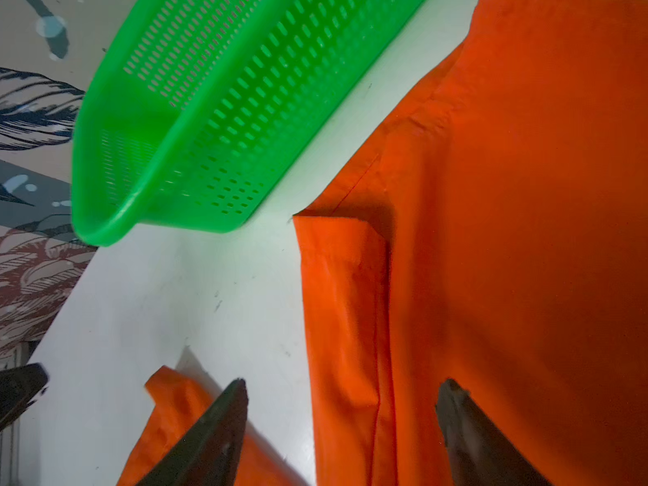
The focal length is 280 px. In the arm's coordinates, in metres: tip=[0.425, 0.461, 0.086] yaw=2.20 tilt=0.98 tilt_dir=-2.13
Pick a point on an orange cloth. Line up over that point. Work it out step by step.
Orange cloth: pixel (519, 241)
Going straight down, the gripper lands at: (392, 383)
Gap right in the image ~ 0.069 m
Gap up in the image ~ 0.060 m
Image right, in the arm's axes = (cos(yaw), sin(yaw)) = (cos(2.20), sin(2.20)) = (-0.589, 0.808)
Image up, in the arm's axes = (-sin(yaw), cos(yaw)) = (-0.808, -0.589)
Move = gap right * image right + gap up * image up = 0.069 * (-0.589, 0.808) + 0.060 * (-0.808, -0.589) = (-0.089, 0.020) m
New position = tip + move = (0.425, 0.461) + (-0.089, 0.020) = (0.336, 0.481) m
Distance to move = sqrt((-0.089)**2 + 0.020**2) = 0.091 m
Lined up to begin with (within 0.02 m)? 0.091 >= 0.02, so no
